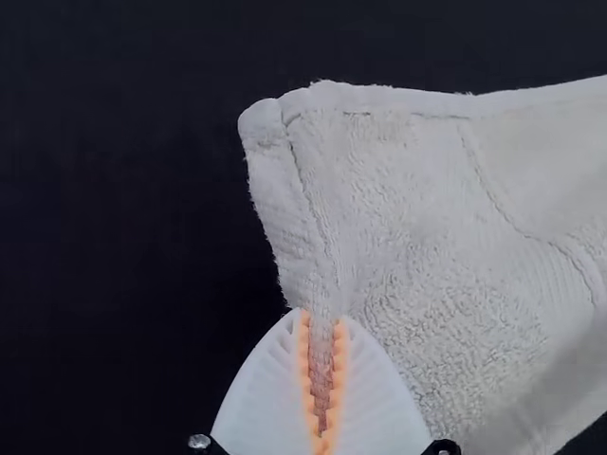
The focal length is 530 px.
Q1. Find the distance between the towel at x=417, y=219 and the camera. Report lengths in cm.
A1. 15.1 cm

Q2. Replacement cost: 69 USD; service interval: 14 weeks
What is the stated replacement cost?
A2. 69 USD

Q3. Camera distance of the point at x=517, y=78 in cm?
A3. 24.6 cm

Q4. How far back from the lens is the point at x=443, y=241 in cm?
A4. 15.1 cm

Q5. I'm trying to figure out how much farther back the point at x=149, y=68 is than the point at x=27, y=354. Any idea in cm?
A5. 4.5 cm

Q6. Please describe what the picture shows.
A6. A gripper with white fingers and orange inner edges is pinching the edge of a white towel against a dark background.

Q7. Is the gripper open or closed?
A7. Closed on the fabric

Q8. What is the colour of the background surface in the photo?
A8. Very dark, nearly black

